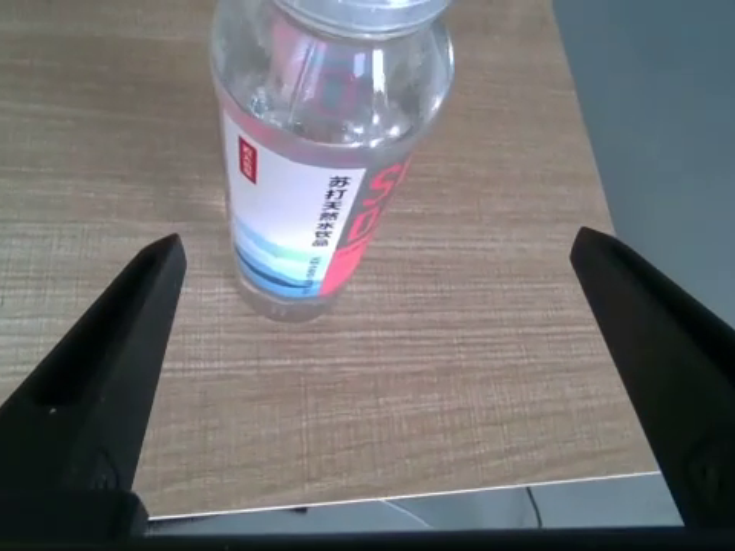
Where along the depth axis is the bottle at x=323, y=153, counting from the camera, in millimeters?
128
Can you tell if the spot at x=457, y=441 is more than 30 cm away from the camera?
nope
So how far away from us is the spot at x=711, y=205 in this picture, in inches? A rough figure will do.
53
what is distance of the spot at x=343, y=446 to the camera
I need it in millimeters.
243
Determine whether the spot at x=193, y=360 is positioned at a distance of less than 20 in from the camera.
yep
